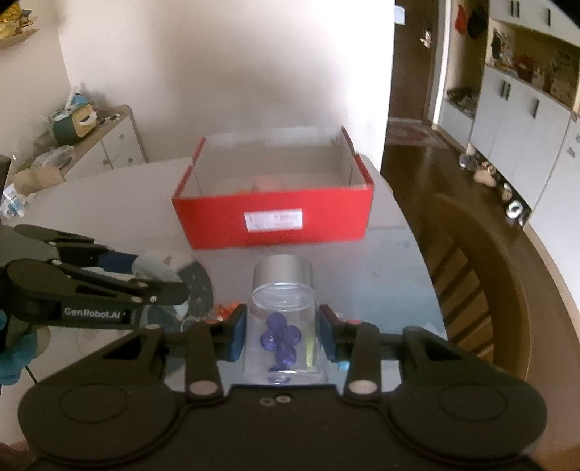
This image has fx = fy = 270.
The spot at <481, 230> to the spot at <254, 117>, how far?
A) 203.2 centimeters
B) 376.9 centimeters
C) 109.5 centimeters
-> C
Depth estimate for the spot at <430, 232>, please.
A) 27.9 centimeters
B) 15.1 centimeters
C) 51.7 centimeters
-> C
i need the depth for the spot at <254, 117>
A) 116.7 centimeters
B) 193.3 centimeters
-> A
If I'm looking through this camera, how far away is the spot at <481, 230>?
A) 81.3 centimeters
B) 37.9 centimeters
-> B
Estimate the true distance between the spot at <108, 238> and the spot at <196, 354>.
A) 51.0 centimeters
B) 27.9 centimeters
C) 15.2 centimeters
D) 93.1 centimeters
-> A
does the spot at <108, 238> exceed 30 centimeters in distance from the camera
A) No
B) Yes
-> B
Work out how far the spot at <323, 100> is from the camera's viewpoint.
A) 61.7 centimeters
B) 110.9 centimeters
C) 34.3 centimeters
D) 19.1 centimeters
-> B
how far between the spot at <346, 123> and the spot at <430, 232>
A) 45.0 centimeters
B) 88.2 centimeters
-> B
